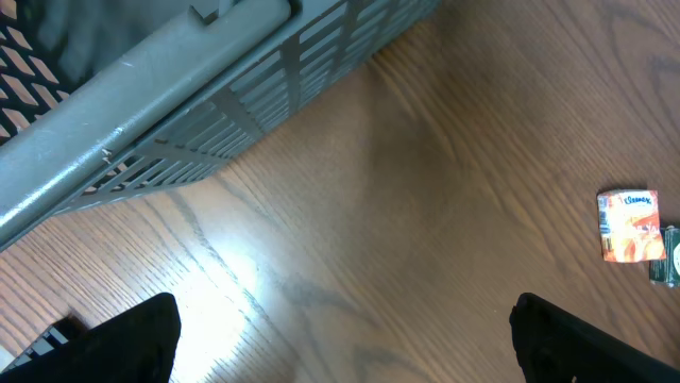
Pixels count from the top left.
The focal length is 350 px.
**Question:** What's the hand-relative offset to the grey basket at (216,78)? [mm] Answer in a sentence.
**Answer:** In the tool frame, the grey basket is offset from the fingertips by 45 mm to the left, 55 mm up and 58 mm forward.

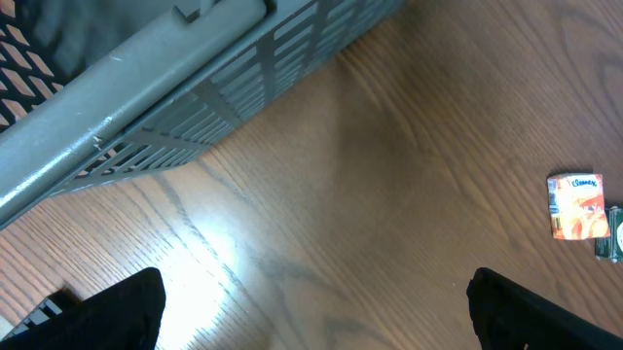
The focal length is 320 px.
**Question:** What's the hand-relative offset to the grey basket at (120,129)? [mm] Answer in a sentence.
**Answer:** In the tool frame, the grey basket is offset from the fingertips by 72 mm to the left, 36 mm up and 42 mm forward.

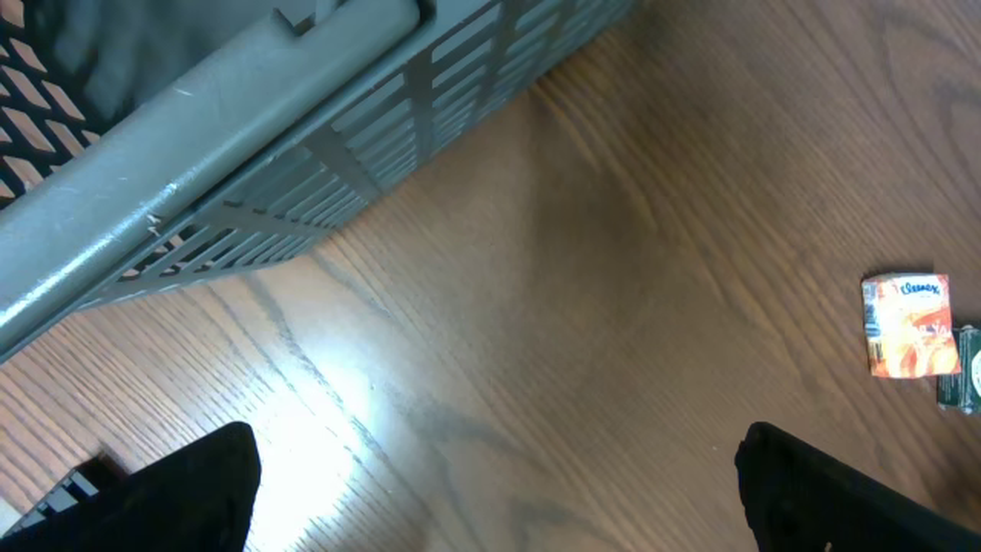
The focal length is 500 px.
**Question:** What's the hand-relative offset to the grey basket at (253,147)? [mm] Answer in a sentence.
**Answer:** In the tool frame, the grey basket is offset from the fingertips by 55 mm to the left, 49 mm up and 45 mm forward.

